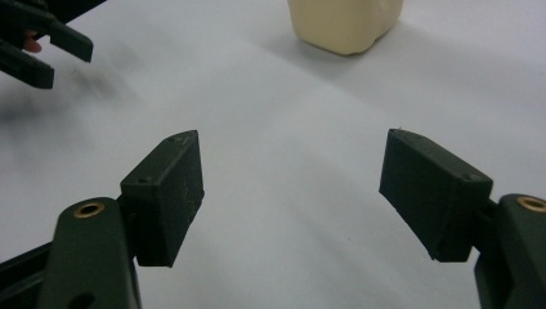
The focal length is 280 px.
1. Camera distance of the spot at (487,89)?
about 8.1 inches
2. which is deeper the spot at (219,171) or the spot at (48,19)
the spot at (48,19)
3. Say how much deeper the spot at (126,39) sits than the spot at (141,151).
about 5.0 inches
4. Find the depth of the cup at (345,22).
about 8.8 inches
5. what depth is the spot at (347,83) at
about 9.4 inches
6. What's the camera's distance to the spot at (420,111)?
about 8.1 inches
